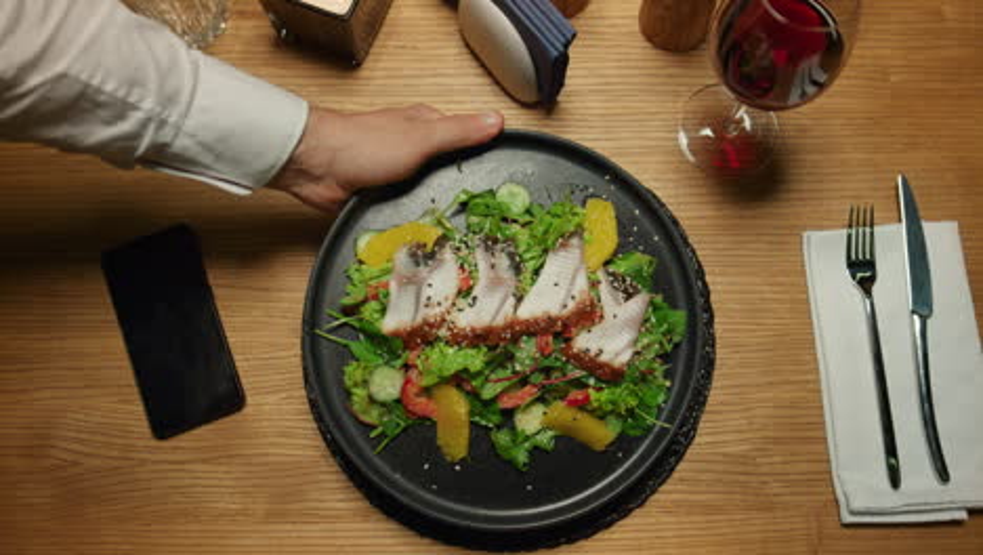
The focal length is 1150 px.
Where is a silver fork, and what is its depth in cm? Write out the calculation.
Pixel: (866, 289)
Edge pixels: (855, 207), (895, 488)
Apparent size = sqrt((895 - 855)**2 + (488 - 207)**2) = 284 px
Real size ~ 20.5 cm
Depth = focal length * real size / apparent size = 1150 * 20.5 / 284 = 83.0 cm
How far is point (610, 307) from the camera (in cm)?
79.2
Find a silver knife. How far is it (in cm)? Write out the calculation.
Pixel: (921, 316)
Edge pixels: (906, 177), (942, 482)
Apparent size = sqrt((942 - 906)**2 + (482 - 177)**2) = 307 px
Real size ~ 21.9 cm
Depth = focal length * real size / apparent size = 1150 * 21.9 / 307 = 82.0 cm
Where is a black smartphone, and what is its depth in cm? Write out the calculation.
Pixel: (173, 331)
Edge pixels: (148, 236), (198, 425)
Apparent size = sqrt((198 - 148)**2 + (425 - 236)**2) = 196 px
Real size ~ 14.2 cm
Depth = focal length * real size / apparent size = 1150 * 14.2 / 196 = 83.3 cm
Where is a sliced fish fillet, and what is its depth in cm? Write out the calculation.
Pixel: (610, 333)
Edge pixels: (593, 373), (626, 295)
Apparent size = sqrt((626 - 593)**2 + (373 - 295)**2) = 85 px
Real size ~ 5.8 cm
Depth = focal length * real size / apparent size = 1150 * 5.8 / 85 = 78.5 cm
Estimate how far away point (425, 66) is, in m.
0.879
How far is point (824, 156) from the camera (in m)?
0.864
